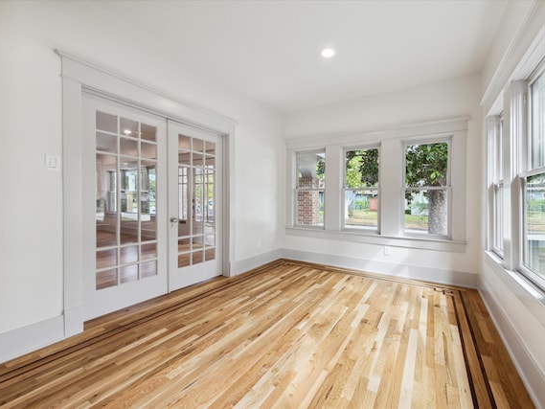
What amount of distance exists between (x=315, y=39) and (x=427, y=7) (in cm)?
106

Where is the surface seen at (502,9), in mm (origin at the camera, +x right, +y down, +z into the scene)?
(2073, -1757, 2136)

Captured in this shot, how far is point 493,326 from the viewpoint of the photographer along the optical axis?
2.26 metres

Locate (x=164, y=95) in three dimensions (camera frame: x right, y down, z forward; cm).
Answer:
(-125, -127, 298)

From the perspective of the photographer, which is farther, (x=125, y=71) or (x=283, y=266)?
(x=283, y=266)

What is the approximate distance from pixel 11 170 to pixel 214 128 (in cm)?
215

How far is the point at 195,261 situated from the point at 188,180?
113 centimetres

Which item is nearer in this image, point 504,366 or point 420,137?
point 504,366

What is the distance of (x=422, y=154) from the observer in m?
3.75

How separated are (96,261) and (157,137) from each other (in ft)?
4.91

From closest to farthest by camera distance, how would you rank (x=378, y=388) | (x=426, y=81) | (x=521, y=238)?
(x=378, y=388), (x=521, y=238), (x=426, y=81)

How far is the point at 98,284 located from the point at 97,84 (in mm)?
1934

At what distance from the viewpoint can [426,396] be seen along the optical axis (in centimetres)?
148

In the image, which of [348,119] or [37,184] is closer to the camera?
[37,184]

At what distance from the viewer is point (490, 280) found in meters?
2.62

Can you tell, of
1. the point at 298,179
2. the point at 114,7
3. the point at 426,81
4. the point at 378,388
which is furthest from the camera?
the point at 298,179

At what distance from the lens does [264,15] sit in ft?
7.80

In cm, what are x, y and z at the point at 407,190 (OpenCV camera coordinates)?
(214, -23, 382)

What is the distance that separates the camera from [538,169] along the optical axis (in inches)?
65.8

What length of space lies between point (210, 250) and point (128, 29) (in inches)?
109

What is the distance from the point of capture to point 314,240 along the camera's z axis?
465cm

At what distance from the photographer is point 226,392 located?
1.58 m

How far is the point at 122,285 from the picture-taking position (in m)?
2.76
